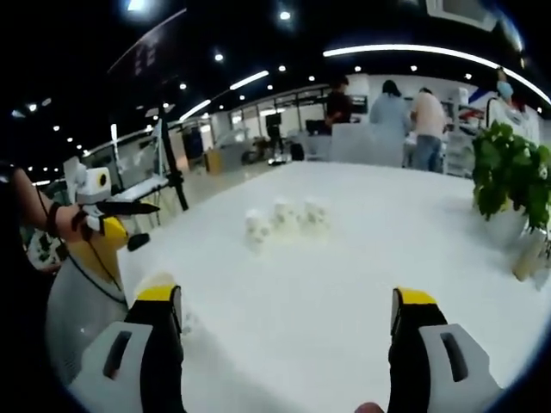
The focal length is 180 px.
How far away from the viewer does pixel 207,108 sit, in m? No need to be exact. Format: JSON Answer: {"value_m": 5.08}
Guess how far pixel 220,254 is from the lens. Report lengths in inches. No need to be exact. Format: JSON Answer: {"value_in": 16}
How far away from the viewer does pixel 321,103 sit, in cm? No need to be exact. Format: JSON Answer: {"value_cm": 505}
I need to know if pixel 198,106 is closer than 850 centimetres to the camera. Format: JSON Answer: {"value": true}
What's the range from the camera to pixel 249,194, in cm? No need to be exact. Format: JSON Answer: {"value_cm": 76}
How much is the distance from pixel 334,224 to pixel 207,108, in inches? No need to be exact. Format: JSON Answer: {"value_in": 250}
